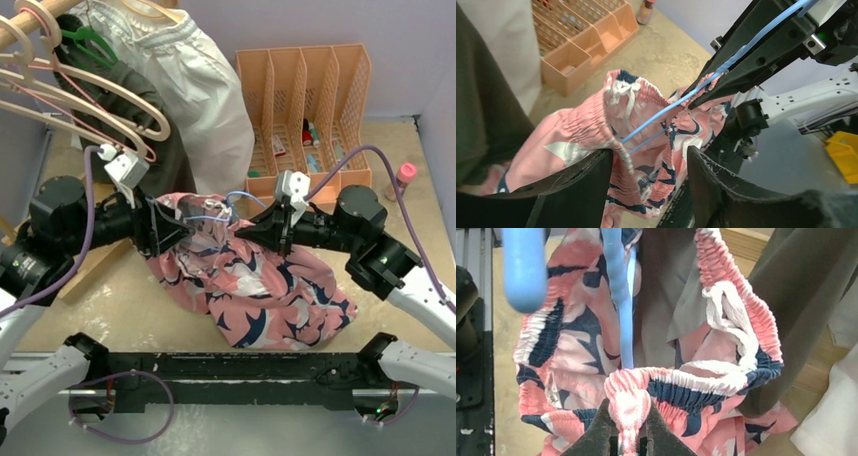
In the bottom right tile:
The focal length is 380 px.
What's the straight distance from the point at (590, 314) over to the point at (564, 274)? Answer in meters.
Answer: The distance separating the point at (590, 314) and the point at (564, 274) is roughly 0.023 m.
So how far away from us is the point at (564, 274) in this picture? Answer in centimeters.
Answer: The point at (564, 274) appears at a camera distance of 16.8 cm.
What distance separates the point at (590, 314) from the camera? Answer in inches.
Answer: The point at (590, 314) appears at a camera distance of 7.1 in.
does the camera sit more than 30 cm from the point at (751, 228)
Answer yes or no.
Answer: yes
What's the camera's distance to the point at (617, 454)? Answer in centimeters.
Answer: From the lens, the point at (617, 454) is about 9.2 cm away.
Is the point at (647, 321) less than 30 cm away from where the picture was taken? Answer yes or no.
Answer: yes
